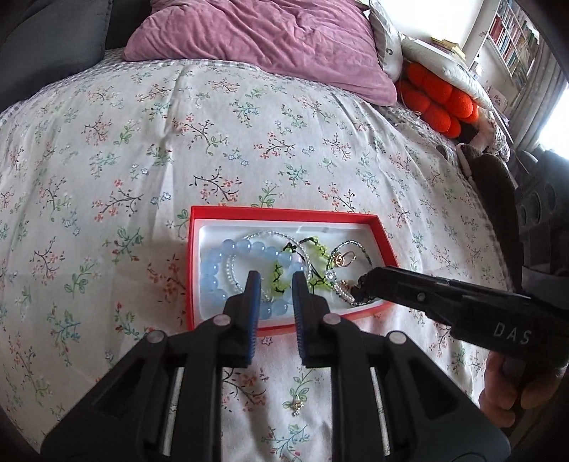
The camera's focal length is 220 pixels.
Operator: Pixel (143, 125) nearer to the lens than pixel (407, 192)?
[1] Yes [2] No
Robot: 1
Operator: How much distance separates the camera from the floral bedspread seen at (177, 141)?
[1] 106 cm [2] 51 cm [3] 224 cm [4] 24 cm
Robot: 4
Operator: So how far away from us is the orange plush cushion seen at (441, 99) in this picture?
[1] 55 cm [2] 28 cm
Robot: 1
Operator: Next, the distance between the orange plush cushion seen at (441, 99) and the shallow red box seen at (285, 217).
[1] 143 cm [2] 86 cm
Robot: 2
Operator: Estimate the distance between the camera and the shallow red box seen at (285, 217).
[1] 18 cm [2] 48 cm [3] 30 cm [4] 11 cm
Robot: 1
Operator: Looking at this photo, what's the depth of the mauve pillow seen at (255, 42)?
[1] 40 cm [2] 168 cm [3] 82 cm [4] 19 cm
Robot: 1
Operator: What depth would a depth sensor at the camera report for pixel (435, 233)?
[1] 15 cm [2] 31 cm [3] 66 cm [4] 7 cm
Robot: 2
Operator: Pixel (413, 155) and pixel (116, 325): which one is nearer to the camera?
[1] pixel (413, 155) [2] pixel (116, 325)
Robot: 2
